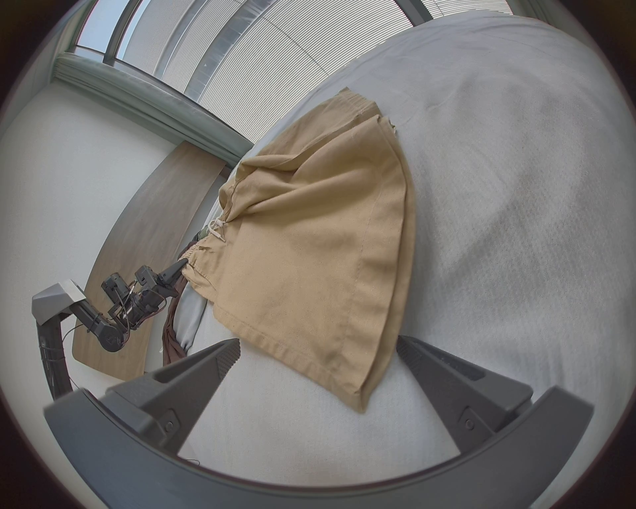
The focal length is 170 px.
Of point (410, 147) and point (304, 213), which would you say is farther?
point (304, 213)

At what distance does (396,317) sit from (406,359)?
2.0cm

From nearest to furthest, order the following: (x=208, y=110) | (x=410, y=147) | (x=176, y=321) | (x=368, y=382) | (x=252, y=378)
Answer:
(x=368, y=382) → (x=410, y=147) → (x=252, y=378) → (x=176, y=321) → (x=208, y=110)

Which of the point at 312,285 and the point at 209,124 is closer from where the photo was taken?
the point at 312,285

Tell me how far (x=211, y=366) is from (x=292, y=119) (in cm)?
65.8

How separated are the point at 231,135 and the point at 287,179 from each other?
121.6cm

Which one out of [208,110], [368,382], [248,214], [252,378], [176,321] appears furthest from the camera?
[208,110]

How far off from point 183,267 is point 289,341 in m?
0.369

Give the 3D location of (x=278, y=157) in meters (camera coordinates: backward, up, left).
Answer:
(-0.199, 0.124, 0.050)

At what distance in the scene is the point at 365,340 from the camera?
79 millimetres

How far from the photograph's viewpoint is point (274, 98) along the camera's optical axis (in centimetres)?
86.5

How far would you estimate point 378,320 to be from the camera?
0.077 m

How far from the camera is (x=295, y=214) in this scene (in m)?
0.162

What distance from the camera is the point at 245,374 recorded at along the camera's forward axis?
0.139 meters

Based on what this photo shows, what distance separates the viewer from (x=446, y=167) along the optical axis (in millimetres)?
82

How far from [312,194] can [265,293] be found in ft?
0.320

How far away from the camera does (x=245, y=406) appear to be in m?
0.121

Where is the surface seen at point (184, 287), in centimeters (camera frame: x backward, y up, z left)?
(-36.3, -8.4, 33.5)

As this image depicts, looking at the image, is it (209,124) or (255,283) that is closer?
(255,283)

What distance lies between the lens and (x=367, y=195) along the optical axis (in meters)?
0.108

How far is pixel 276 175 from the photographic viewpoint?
21.0 cm

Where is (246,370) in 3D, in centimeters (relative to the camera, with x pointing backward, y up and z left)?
(-14.1, -11.3, 6.9)

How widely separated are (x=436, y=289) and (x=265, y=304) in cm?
13.1
